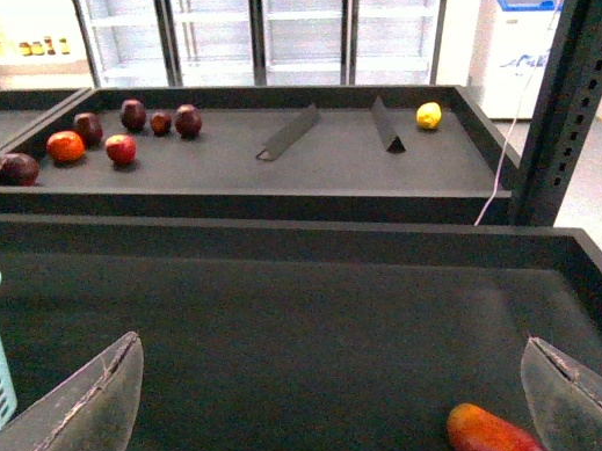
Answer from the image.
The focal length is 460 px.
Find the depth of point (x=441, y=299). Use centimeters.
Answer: approx. 73.2 cm
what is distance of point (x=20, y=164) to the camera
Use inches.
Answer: approx. 40.2 in
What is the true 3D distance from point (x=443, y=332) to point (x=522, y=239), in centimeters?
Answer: approx. 22.7 cm
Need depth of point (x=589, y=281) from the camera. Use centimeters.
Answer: approx. 70.3 cm
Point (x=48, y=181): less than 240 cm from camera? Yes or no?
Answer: yes
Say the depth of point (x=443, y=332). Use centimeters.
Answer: approx. 66.9 cm
